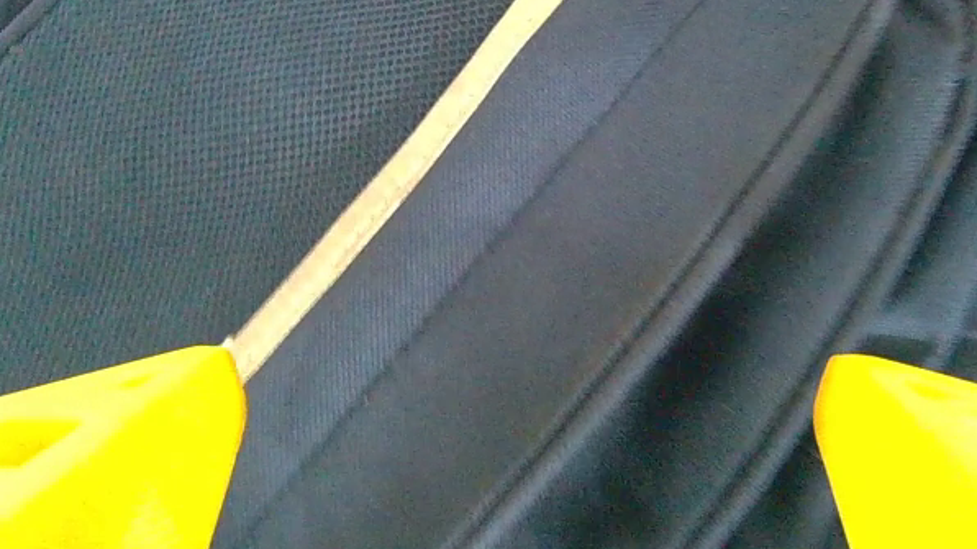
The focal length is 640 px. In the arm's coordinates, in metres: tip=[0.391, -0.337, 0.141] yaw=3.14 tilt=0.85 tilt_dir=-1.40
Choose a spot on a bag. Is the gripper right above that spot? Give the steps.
Bag: at (738, 149)
Spot straight below the gripper: (547, 388)
Error right in the image ≈ 0.035 m
Error up in the image ≈ 0.041 m
Image right, in the arm's axes = (cos(yaw), sin(yaw)) = (cos(3.14), sin(3.14)) = (-1.000, 0.002)
Image up, in the arm's axes = (-sin(yaw), cos(yaw)) = (-0.002, -1.000)
Move = error right × image right + error up × image up = 0.035 × (-1.000, 0.002) + 0.041 × (-0.002, -1.000) = (-0.035, -0.041) m
Target = tip + move = (0.391, -0.337) + (-0.035, -0.041) = (0.356, -0.378) m
Length of the move = √((-0.035)² + (-0.041)²) = 0.054 m
Lined up (within 0.02 m)? 0.054 ≥ 0.02, so no
